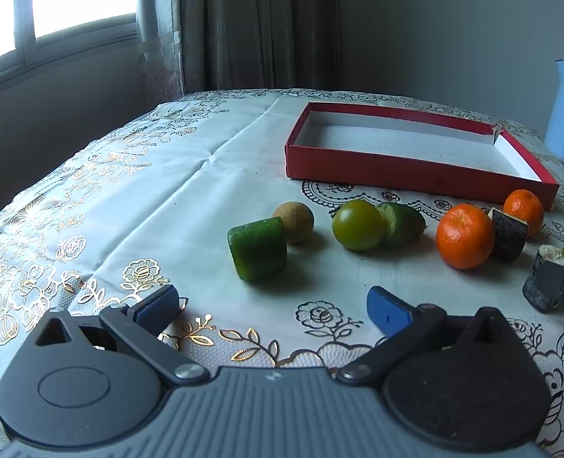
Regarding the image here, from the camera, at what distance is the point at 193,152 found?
1.103 feet

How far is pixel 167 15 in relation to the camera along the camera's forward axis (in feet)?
1.871

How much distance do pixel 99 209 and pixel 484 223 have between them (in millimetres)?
327

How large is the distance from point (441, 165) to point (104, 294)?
0.936 feet

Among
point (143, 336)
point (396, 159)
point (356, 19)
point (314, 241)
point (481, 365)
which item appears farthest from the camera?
point (356, 19)

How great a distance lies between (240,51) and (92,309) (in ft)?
2.815

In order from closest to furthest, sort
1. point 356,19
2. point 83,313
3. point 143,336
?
point 143,336, point 83,313, point 356,19

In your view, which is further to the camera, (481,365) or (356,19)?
(356,19)

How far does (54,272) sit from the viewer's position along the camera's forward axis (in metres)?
0.170

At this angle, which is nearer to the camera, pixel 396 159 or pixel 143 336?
pixel 143 336

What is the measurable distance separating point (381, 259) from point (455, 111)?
0.563 m

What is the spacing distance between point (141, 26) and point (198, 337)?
88.1 centimetres

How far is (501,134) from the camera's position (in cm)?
33.0

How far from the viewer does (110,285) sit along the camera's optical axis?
0.540 feet

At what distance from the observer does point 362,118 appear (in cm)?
38.6

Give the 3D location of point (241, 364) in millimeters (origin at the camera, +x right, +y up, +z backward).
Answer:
(-19, -66, -127)

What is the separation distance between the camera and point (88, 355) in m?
0.058

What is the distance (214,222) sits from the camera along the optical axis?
8.64 inches

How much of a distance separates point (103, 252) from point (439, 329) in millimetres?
222

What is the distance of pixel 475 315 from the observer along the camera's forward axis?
0.080 m

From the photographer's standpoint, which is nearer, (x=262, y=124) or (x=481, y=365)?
(x=481, y=365)

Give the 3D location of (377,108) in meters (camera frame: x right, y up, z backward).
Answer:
(0.142, 0.176, -0.377)

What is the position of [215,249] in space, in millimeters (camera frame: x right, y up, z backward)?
(-46, -14, -195)
